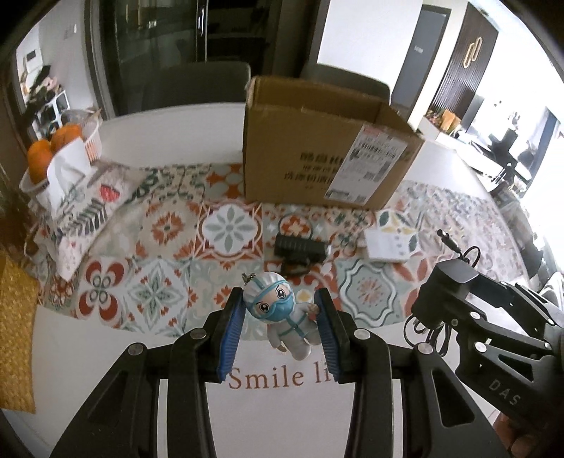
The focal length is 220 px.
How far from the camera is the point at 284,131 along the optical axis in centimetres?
22.4

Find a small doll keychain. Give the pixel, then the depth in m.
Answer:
(282,317), 0.100 m

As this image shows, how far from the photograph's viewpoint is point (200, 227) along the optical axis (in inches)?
11.44

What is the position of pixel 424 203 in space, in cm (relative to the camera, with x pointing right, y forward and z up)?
(31.6, 39.1, 8.0)

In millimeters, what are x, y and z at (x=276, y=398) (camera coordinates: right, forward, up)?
(-3, 189, -172)

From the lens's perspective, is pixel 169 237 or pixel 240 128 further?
pixel 240 128

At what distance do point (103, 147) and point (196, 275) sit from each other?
0.468 metres

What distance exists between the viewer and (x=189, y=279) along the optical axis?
251 millimetres

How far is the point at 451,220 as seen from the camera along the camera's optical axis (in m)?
0.380

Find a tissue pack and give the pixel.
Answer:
[67,169]

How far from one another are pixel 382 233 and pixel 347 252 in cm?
6.7

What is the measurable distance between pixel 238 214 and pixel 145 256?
0.148 m

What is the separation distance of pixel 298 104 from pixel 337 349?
368 mm

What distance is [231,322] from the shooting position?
8.4 cm

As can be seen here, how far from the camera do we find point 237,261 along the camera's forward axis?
27.2cm

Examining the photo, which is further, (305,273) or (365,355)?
(305,273)

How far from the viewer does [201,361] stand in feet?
0.208

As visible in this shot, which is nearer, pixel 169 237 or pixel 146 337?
pixel 146 337

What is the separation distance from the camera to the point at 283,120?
8.31 inches
